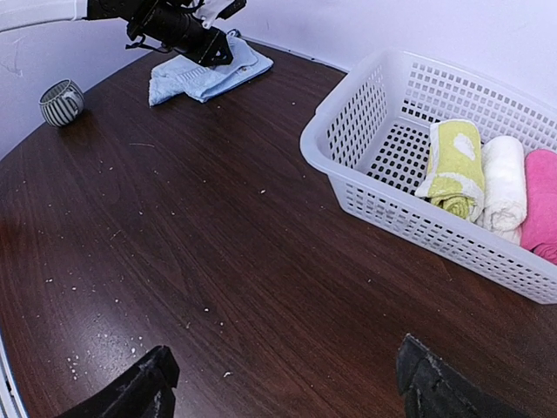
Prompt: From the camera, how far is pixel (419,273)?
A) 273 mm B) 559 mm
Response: A

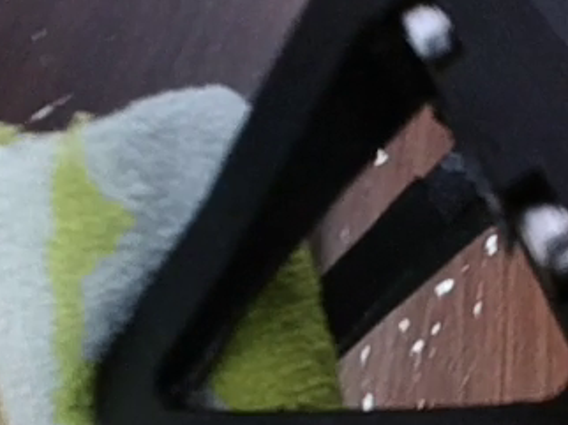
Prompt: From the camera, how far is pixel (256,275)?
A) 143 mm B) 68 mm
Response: B

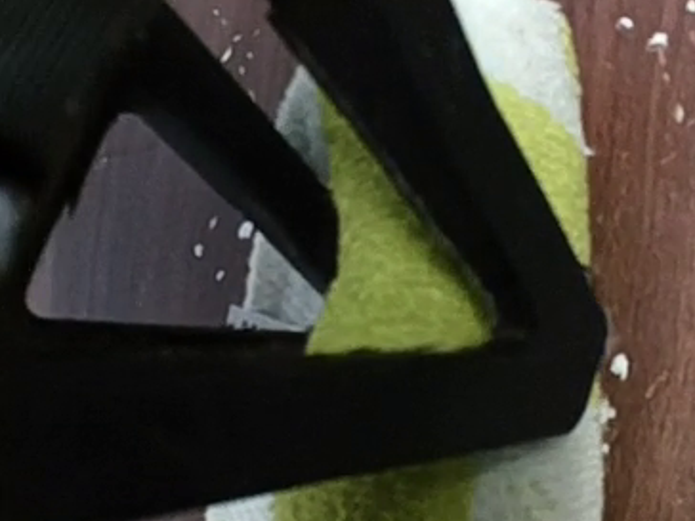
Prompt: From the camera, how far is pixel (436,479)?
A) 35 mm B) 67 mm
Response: B

